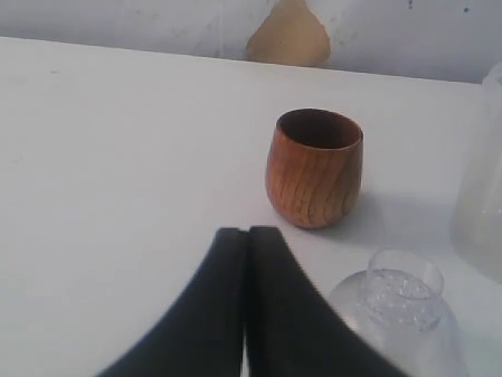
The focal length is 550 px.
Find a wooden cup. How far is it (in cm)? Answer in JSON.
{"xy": [313, 173], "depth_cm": 39.3}
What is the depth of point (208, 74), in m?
0.705
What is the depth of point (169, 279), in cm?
37.6
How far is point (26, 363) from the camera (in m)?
0.312
